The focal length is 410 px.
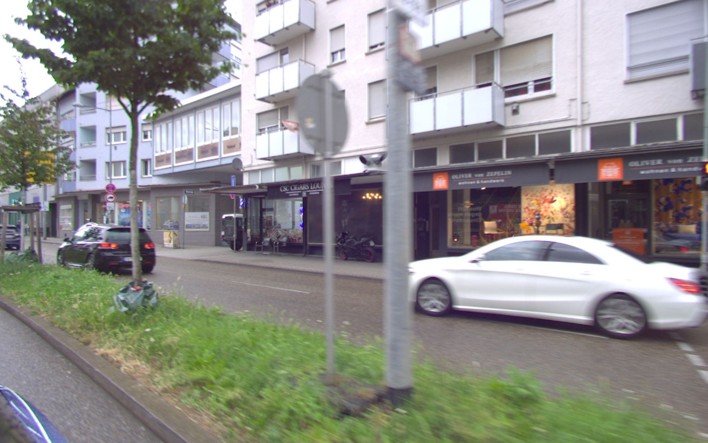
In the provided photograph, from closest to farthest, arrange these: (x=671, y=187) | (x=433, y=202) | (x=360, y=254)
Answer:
1. (x=671, y=187)
2. (x=360, y=254)
3. (x=433, y=202)

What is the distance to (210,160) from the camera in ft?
83.3

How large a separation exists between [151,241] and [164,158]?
1965 cm

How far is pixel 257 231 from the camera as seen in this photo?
22.4 meters

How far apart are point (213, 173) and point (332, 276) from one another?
17888 mm

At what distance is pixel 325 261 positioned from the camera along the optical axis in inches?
689

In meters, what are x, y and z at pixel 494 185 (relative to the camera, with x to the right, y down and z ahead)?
(3.85, -0.97, 11.27)

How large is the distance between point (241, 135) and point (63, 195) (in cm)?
2566

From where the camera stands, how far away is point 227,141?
80.4 ft

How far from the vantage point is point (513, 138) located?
13.4m

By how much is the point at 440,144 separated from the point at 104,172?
31026mm

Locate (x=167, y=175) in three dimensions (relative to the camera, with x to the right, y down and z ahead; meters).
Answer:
(-12.93, -3.13, 29.12)

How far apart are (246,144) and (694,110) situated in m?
18.7

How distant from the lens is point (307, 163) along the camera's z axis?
1923 centimetres

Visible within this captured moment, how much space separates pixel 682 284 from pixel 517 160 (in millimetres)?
5929

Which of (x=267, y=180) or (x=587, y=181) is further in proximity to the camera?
(x=267, y=180)

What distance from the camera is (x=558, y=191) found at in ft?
45.9

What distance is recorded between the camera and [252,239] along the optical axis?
22209 mm

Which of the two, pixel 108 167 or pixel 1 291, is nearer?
pixel 1 291

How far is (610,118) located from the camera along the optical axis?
11339 millimetres

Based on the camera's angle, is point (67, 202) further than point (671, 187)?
Yes

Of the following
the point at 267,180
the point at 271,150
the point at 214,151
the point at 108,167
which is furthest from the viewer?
the point at 108,167

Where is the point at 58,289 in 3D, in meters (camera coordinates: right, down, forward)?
(-5.27, 1.17, 7.58)
